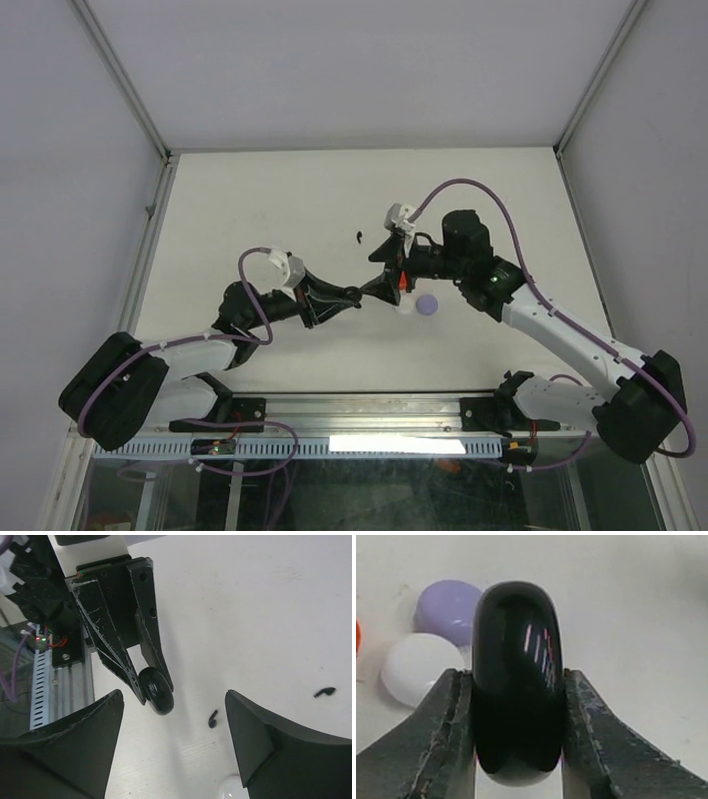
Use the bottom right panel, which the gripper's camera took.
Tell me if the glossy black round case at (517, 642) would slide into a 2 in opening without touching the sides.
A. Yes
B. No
A
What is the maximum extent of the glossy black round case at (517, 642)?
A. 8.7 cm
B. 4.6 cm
B
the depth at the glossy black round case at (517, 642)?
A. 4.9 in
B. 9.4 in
A
